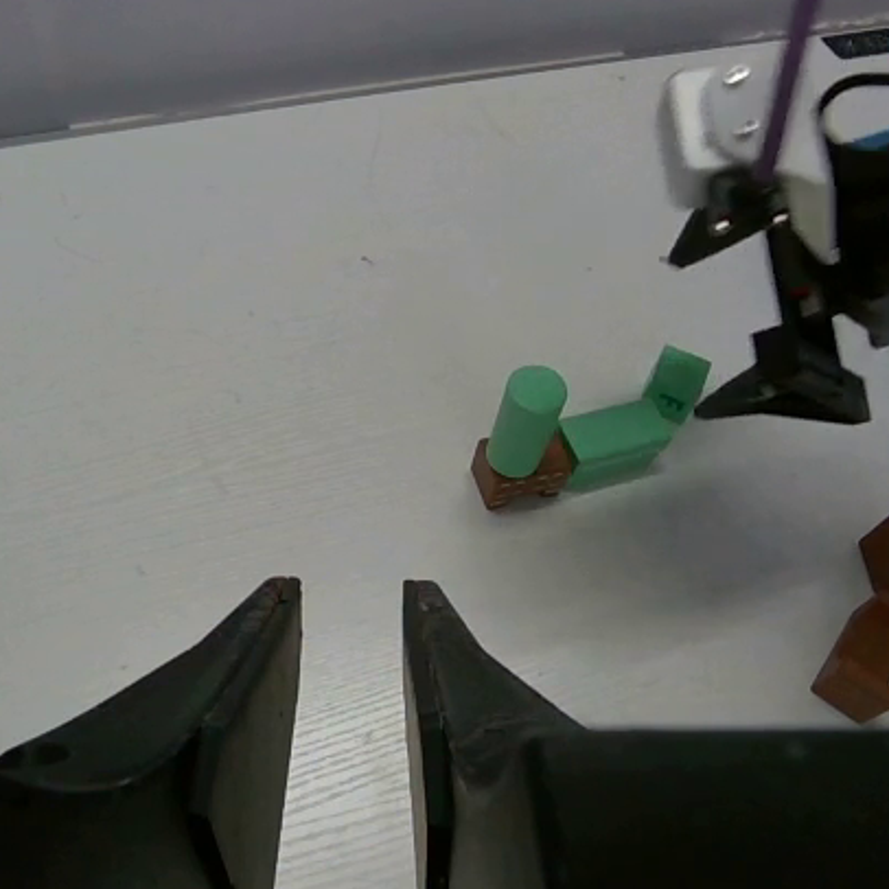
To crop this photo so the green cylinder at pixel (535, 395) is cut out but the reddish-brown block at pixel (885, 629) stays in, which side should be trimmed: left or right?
left
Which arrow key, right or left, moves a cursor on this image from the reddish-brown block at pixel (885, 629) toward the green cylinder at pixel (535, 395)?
left
